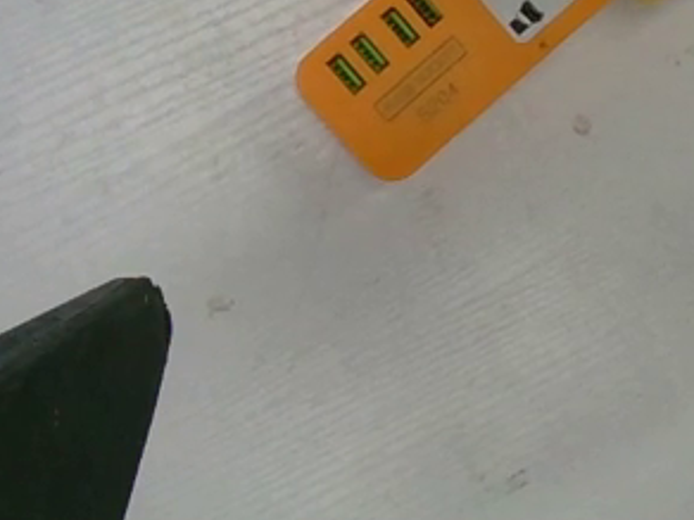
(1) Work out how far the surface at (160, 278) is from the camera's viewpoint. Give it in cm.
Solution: Roughly 35.3 cm from the viewpoint.
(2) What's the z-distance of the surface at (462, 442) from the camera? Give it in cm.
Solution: About 36.3 cm from the camera.
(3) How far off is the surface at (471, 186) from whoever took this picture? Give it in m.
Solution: The surface at (471, 186) sits about 0.351 m away.
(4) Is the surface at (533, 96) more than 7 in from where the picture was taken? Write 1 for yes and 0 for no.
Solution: 1
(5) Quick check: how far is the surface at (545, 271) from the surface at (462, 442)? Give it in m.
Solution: About 0.066 m.
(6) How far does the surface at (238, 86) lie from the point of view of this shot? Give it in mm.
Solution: I'd estimate 345 mm.
